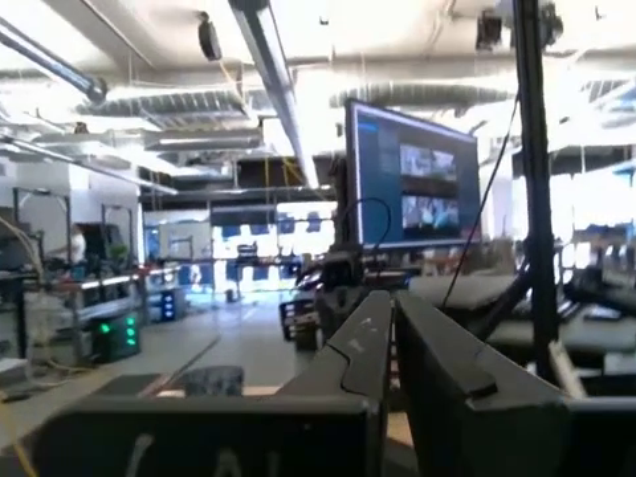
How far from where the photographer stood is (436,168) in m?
1.42

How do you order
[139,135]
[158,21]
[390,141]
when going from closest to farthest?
[390,141] → [158,21] → [139,135]

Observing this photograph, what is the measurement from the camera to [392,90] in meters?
4.46

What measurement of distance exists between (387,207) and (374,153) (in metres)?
0.16

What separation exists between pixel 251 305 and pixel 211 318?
1.900 feet

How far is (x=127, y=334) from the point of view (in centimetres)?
482.7

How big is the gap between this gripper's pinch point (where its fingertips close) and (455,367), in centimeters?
4.4

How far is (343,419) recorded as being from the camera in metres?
0.03

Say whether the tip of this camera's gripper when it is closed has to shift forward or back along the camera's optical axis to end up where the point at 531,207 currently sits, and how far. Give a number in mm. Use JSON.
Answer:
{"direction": "forward", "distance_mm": 642}

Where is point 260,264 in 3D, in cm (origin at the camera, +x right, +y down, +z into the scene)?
(-78.8, 36.1, 604.3)

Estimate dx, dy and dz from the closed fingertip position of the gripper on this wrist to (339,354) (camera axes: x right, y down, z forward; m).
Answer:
(-0.015, -0.001, -0.036)

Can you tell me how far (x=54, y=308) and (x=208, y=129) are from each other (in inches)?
107.30

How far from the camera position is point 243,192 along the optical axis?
614.3 centimetres

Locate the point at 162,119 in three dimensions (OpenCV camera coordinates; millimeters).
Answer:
(-1737, -1330, 4953)

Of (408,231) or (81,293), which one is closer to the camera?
(408,231)

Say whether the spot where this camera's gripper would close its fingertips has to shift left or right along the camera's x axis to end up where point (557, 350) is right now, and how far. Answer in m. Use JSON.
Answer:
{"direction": "right", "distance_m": 0.403}

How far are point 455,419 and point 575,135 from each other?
246.89 inches

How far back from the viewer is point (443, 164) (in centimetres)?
145.8

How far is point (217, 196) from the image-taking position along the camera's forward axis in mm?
6184

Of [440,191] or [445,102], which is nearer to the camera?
[440,191]

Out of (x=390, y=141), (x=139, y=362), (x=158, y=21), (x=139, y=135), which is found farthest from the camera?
(x=139, y=135)

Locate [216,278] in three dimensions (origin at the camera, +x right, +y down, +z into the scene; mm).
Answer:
(-1398, 565, 6089)

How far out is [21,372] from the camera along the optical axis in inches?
162.14

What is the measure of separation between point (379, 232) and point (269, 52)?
92.33 inches

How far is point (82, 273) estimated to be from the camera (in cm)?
497.5

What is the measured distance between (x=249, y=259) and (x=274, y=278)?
1.462ft

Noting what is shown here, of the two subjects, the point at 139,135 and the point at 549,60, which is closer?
the point at 549,60
